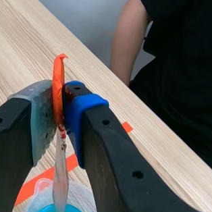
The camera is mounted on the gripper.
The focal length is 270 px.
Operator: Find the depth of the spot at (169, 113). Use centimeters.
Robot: about 68.0 centimeters
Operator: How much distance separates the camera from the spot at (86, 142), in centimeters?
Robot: about 10.0 centimeters
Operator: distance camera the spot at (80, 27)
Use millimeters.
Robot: about 905 millimeters
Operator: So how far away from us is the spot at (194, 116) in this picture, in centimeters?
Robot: about 65.2 centimeters
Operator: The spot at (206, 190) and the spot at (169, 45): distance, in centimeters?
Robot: about 36.9 centimeters
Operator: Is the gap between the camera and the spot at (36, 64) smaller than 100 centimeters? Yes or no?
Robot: yes
